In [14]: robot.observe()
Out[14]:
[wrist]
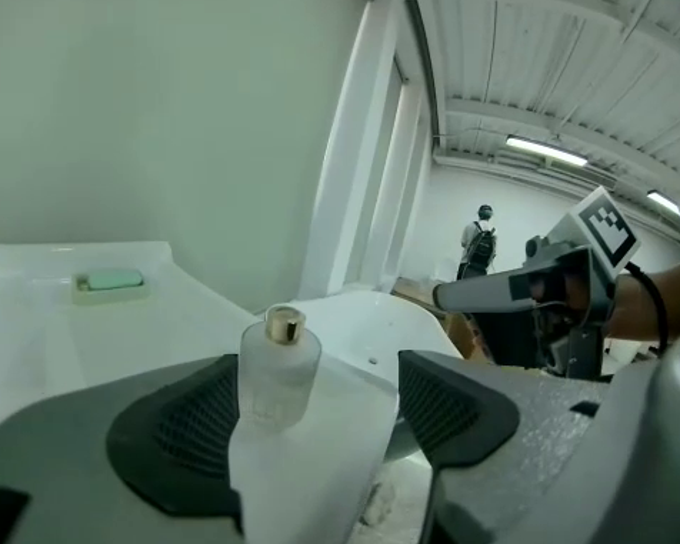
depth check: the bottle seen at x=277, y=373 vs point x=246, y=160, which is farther point x=246, y=160
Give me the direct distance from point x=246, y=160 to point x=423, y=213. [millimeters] 3764 millimetres
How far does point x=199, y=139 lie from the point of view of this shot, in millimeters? 472 millimetres
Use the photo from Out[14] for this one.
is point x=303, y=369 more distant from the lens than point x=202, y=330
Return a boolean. false
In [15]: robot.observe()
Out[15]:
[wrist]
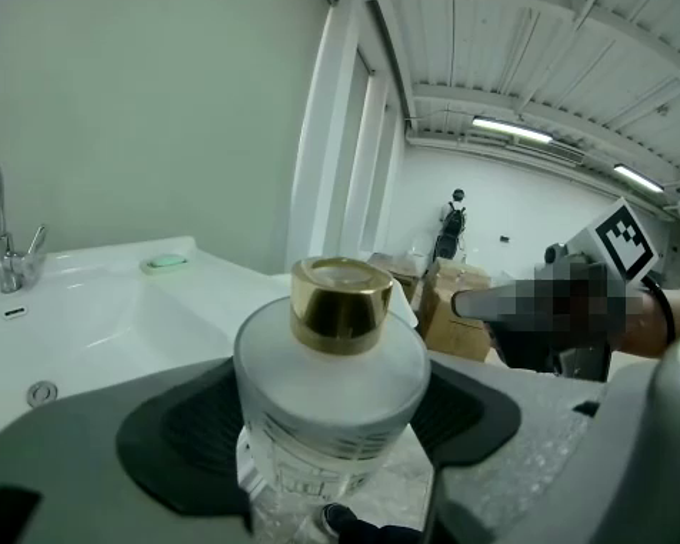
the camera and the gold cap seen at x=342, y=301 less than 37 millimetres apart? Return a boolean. false
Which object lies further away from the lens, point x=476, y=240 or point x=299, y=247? point x=476, y=240
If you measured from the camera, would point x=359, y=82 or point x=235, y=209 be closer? point x=235, y=209
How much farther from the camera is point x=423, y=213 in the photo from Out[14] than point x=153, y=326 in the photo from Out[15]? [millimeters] 3456 millimetres
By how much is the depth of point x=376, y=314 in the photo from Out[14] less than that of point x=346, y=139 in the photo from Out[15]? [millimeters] 307 millimetres
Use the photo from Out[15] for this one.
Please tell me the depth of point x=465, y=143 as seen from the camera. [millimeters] 3298 millimetres
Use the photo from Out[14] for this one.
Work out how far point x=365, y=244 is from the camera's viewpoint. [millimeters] 2084 millimetres
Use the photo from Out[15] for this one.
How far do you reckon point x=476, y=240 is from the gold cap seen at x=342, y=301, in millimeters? 4718 millimetres
